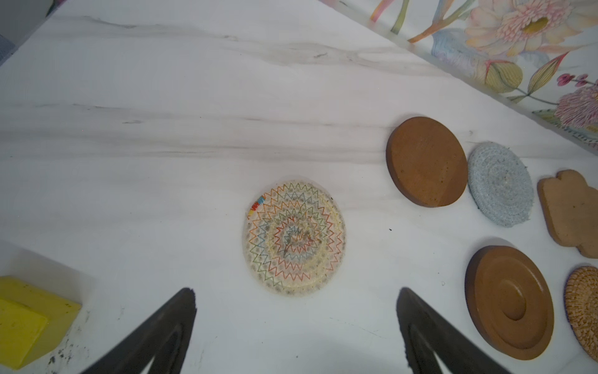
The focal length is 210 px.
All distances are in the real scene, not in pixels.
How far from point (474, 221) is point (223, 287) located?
298 millimetres

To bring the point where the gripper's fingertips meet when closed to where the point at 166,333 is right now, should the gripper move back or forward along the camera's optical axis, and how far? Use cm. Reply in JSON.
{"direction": "back", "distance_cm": 2.0}

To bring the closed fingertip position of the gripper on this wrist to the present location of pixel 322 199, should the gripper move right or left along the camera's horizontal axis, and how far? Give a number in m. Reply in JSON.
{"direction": "right", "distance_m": 0.027}

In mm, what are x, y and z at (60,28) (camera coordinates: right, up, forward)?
(-241, 147, 213)

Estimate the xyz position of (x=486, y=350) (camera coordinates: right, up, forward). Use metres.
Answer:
(0.203, -0.169, 0.224)

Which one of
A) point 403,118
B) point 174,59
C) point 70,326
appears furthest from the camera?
point 403,118

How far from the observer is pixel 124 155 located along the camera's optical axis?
19.8cm

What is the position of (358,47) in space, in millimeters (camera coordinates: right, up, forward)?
(87, 173, 290)

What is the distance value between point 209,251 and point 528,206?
0.396 metres

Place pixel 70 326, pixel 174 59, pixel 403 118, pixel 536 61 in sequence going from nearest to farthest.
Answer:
pixel 70 326, pixel 174 59, pixel 403 118, pixel 536 61

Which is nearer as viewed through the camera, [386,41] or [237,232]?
[237,232]

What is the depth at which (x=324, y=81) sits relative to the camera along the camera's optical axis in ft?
0.867

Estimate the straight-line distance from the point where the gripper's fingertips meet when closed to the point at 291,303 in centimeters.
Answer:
11.7

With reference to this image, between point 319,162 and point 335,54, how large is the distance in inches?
5.78

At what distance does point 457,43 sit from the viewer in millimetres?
319

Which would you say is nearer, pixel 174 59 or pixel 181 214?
pixel 181 214

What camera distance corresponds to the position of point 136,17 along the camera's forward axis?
0.764 ft

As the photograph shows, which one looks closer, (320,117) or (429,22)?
(320,117)

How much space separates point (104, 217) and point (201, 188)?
81 millimetres

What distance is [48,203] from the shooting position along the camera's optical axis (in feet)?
0.582

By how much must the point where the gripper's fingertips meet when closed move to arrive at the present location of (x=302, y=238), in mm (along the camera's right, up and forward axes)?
(6, -2, 114)

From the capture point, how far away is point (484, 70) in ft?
1.103

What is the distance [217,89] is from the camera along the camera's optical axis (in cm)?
23.2

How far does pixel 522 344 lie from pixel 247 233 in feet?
1.026

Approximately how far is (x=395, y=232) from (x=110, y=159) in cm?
29.6

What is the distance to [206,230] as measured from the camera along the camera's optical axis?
7.78 inches

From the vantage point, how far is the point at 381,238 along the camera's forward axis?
23.0cm
